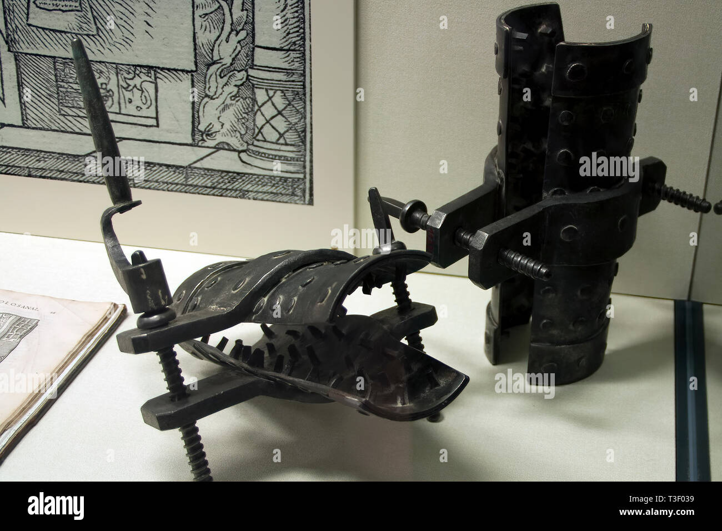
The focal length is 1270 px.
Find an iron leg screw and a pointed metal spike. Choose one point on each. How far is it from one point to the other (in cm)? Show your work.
Iron leg screw: pixel (190, 427), depth ≈ 98.3 cm
Pointed metal spike: pixel (100, 125), depth ≈ 96.0 cm
Offset in the image plane ≈ 24.1 cm
Depth offset = 98.3 - 96.0 = 2.3 cm
Distance = √(offset in the image plane² + depth offset²) = √(24.1² + 2.3²) = 24.2 cm
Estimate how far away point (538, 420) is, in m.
1.091
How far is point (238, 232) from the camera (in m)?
1.367
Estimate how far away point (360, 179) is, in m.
1.311
